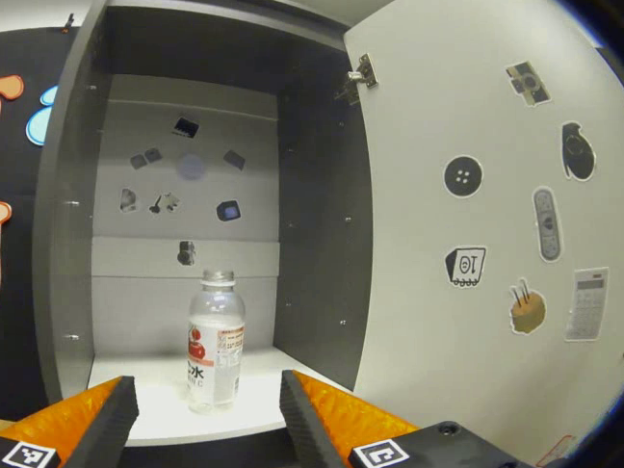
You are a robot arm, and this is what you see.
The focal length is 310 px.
**Where along the depth axis is the spot at [293, 171], counting from the camera? Reply in plain English.**
Somewhere near 0.590 m.

**need distance the white cabinet shelf located at [170, 415] to the spot at [257, 58]
Reply in plain English.**
Around 0.636 m, point to point.

**Could you tell me how far apart the spot at [20, 380] and the spot at [16, 334] really are? Reply in plain English.**
It comes to 0.153 m.

**For this photo, is the spot at [339, 108] or the white cabinet shelf located at [170, 415] closer to the camera? Reply in plain English.**
The white cabinet shelf located at [170, 415] is nearer.

**Hey, which is nearer the camera, the spot at [73, 92] or the spot at [118, 57]? Reply in plain English.**
The nearer one is the spot at [73, 92].

